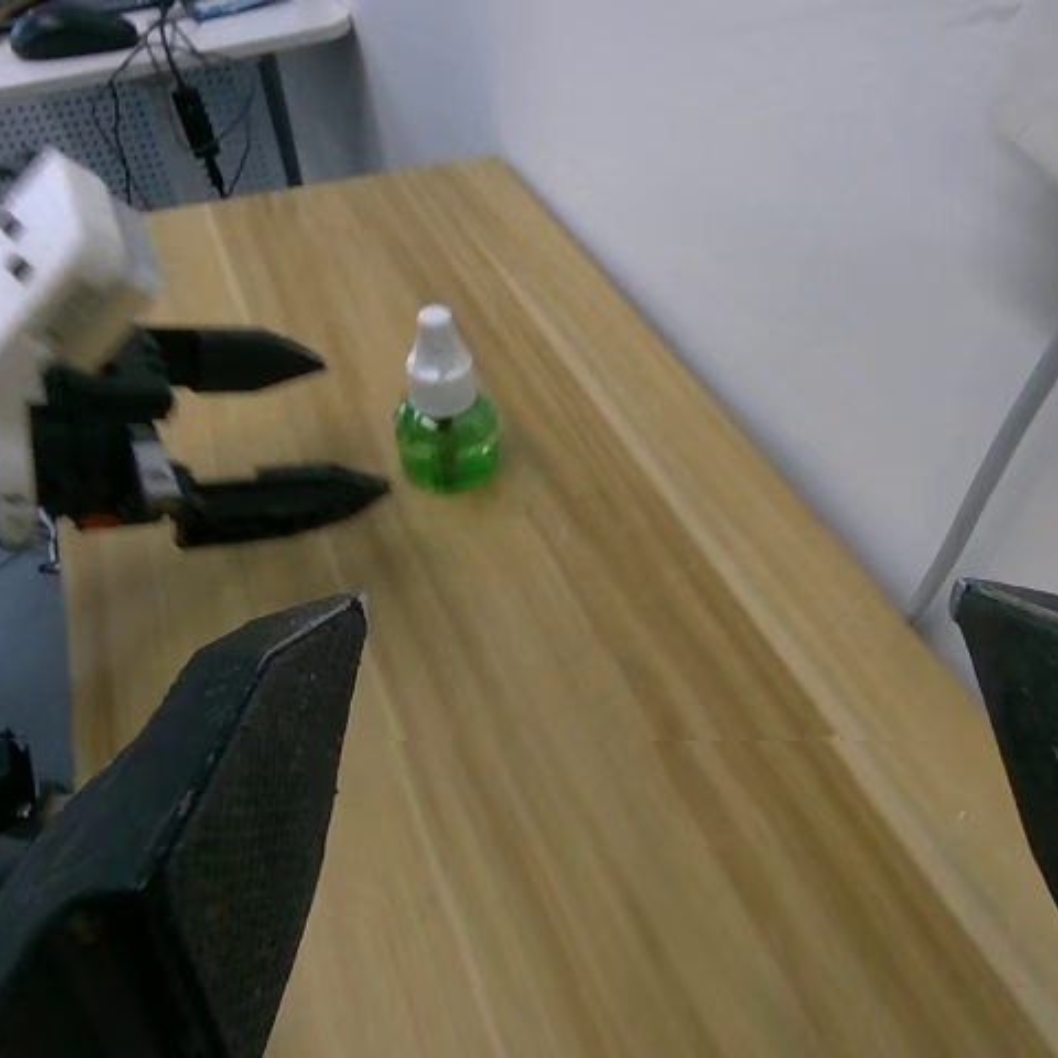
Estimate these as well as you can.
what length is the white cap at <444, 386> 0.044 m
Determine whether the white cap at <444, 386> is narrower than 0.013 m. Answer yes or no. no
